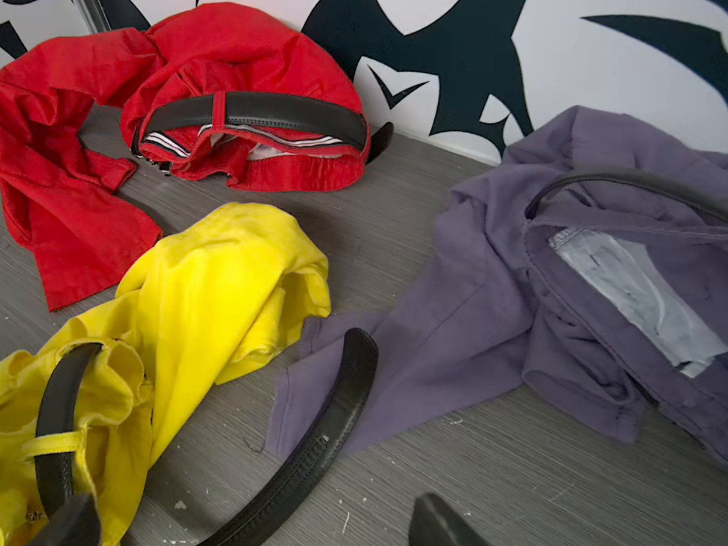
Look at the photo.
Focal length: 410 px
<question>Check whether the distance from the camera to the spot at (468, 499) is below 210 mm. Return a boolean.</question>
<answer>False</answer>
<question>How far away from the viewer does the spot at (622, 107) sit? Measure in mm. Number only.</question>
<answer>505</answer>
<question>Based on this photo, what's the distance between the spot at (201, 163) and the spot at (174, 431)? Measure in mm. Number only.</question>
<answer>307</answer>
